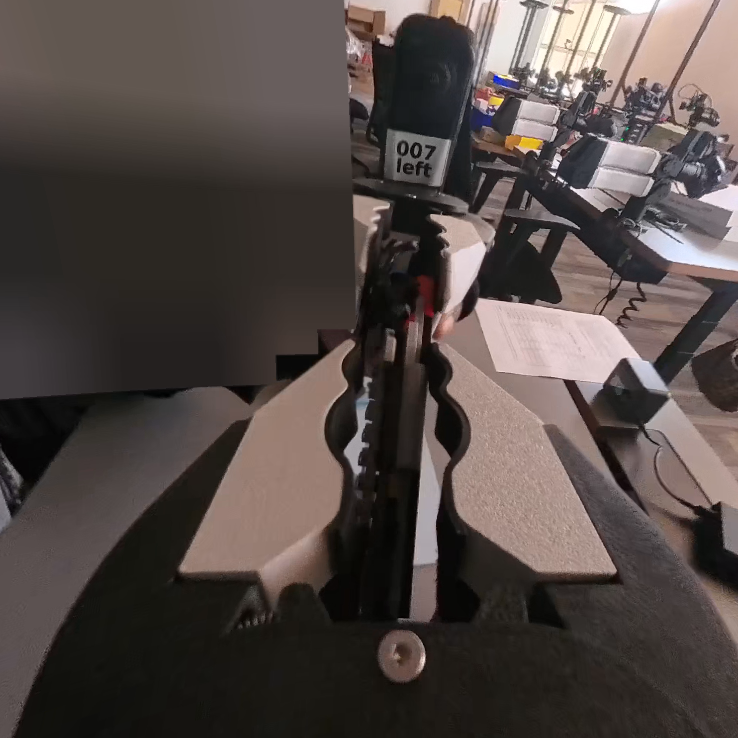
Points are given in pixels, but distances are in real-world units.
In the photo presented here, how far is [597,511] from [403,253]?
0.347 ft

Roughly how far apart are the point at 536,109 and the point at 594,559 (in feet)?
6.230

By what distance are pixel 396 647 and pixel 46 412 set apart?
480 mm

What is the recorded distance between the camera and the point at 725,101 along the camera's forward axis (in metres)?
3.658

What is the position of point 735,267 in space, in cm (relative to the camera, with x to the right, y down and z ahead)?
(103.7, -28.7, 104.8)

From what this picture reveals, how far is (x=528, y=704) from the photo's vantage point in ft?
0.144

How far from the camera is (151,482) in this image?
381 millimetres

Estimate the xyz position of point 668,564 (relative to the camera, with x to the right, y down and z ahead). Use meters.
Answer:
(0.050, 0.032, 0.061)

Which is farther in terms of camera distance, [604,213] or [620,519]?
[604,213]

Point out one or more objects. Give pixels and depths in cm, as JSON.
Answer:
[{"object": "printed sheet", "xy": [555, 342], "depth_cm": 65.1}, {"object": "long dark lego assembly", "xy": [392, 445], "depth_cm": 11.8}, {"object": "small black box", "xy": [630, 394], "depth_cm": 50.9}]

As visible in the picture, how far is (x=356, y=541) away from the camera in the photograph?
0.111m

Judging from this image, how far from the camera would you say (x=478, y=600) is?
326 mm

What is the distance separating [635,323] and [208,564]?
10.105 ft

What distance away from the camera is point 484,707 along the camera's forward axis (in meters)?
0.044

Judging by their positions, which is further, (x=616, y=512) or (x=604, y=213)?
(x=604, y=213)

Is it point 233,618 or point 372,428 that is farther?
point 372,428

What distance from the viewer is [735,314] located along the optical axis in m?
2.889

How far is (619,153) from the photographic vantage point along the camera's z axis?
1040 millimetres
